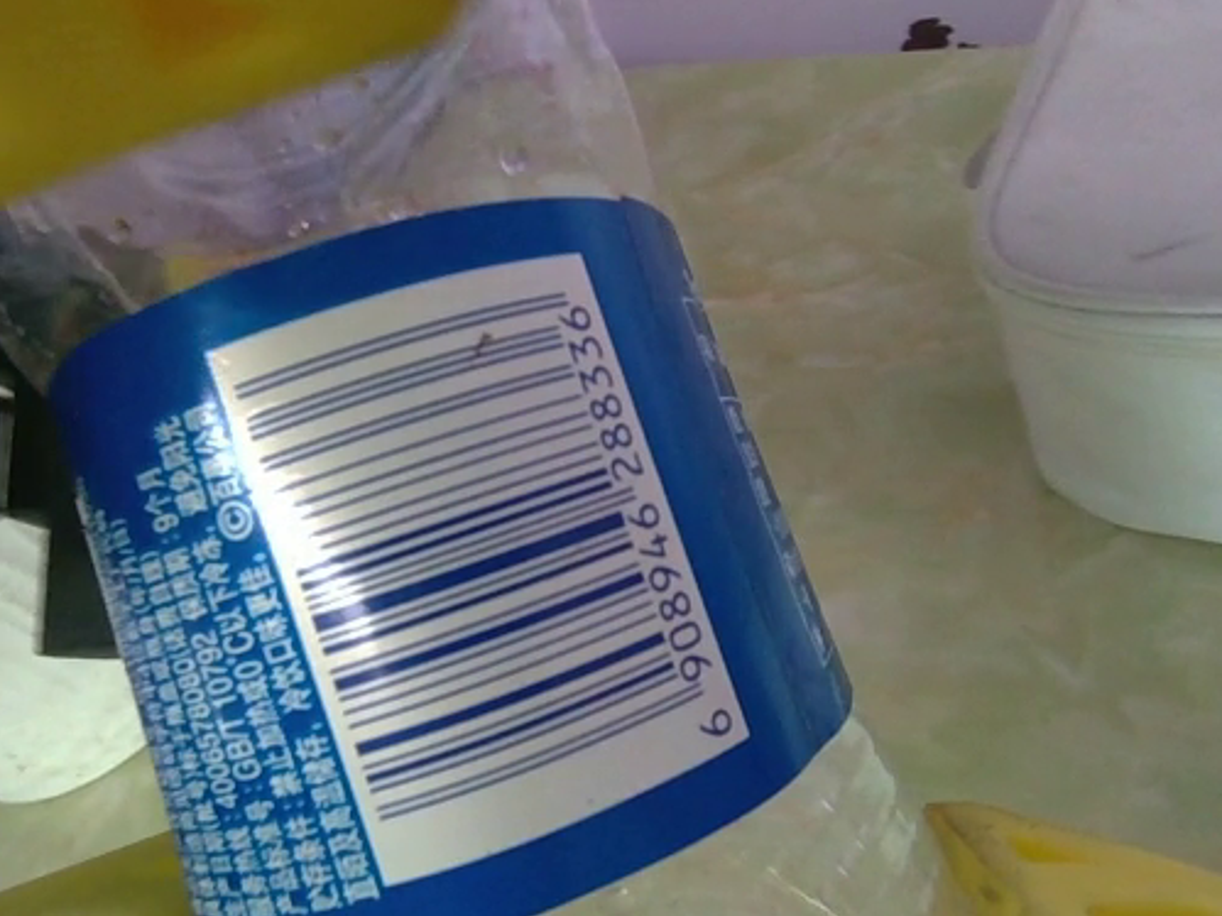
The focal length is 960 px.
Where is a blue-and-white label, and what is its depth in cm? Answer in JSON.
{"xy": [473, 638], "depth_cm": 5.9}
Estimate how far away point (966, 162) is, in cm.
41.6
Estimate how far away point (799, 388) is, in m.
0.38
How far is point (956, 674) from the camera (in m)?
0.28
